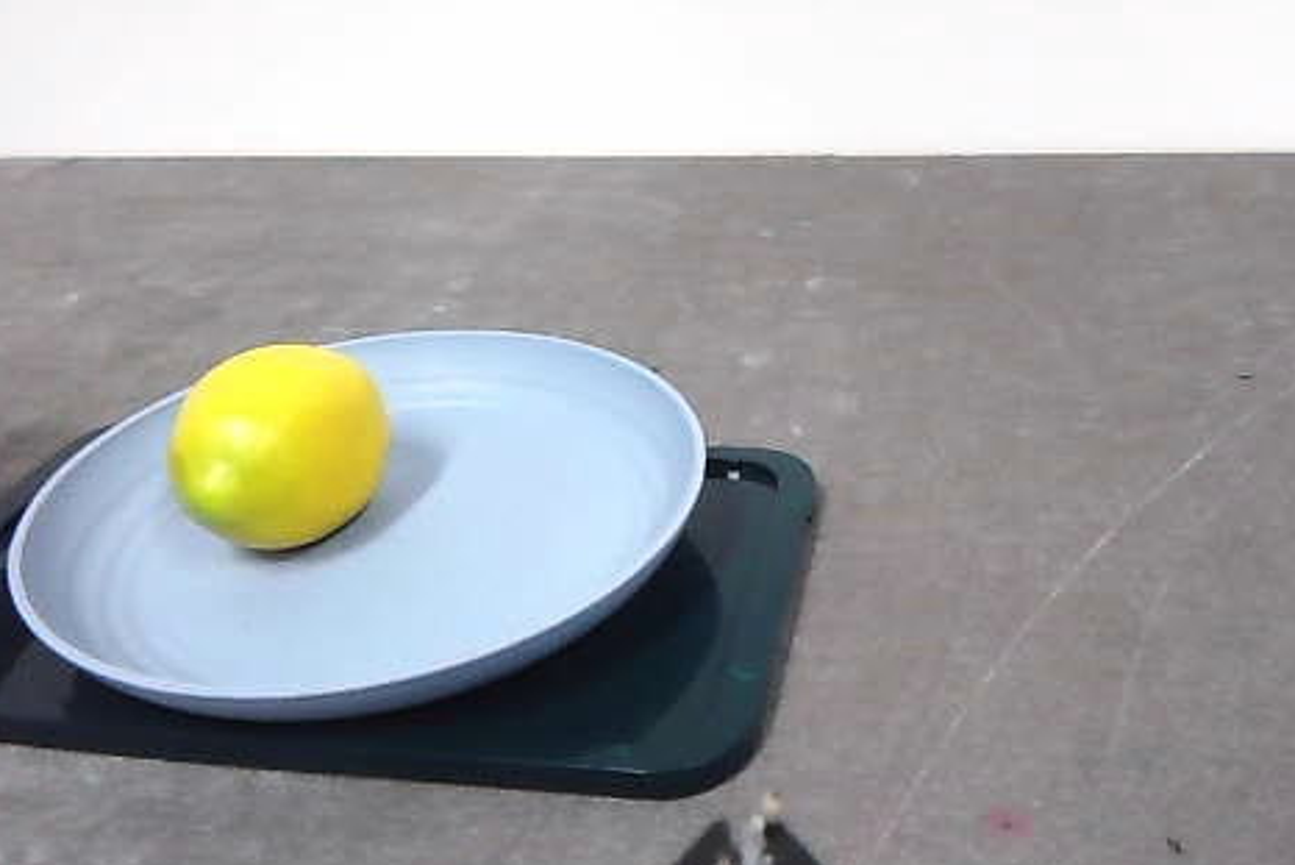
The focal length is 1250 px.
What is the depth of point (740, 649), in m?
0.34
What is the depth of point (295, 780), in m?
0.32
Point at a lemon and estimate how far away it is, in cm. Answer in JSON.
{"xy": [282, 432], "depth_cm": 35.7}
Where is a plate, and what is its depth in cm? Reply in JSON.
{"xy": [546, 460], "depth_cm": 41.8}
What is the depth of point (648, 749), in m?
0.31
